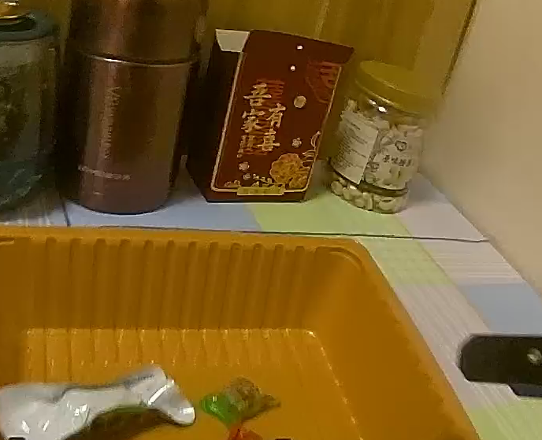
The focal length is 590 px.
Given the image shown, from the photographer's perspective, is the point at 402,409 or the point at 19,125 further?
the point at 19,125

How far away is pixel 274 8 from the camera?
0.568 meters

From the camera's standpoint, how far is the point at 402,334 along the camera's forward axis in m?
0.359

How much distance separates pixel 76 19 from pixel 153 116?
0.332 ft

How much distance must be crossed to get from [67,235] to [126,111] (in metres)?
0.145

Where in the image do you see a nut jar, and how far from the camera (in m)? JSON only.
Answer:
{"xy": [377, 140], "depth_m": 0.591}

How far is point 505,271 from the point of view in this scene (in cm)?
61.1

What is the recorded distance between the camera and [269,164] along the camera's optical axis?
552 mm

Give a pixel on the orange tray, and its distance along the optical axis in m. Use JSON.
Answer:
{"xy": [168, 250], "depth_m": 0.372}

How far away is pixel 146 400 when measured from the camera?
1.027ft

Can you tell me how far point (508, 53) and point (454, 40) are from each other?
0.252 ft

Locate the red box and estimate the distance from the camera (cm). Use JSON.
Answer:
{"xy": [275, 120], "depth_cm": 52.8}

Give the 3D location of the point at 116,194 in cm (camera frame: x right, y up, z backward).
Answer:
(-12.9, 2.3, -48.5)

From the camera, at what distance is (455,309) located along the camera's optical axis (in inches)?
20.41

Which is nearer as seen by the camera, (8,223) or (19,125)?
(19,125)

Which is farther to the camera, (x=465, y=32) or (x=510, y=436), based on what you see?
(x=465, y=32)

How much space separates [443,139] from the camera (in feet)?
2.402

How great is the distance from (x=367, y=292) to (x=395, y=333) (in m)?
0.040

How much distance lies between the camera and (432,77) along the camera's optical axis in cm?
70.3

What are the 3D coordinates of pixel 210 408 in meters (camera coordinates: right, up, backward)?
(-0.034, -0.112, -0.336)
